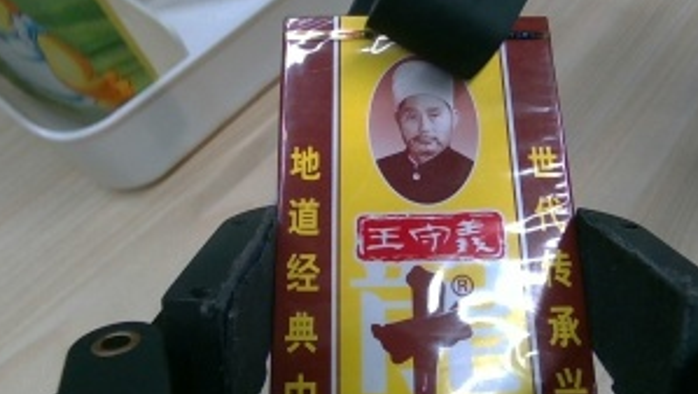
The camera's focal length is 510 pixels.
How far is the box at column 419, row 283 from where the picture was taken? No need to be exact.
Answer: About 8 centimeters
How far is the spot at column 15, row 162 from where the picture was taken? No need to be exact.
Answer: About 25 centimeters
How far is the spot at column 241, row 390 from where the picture was taken? No need to be exact.
Answer: About 7 centimeters
How far is the spot at column 271, row 45 from where the picture was taken? No need to be exact.
Answer: About 24 centimeters
How far is the spot at column 120, row 243 from where the picture was taken? No need to be exact.
Answer: About 22 centimeters
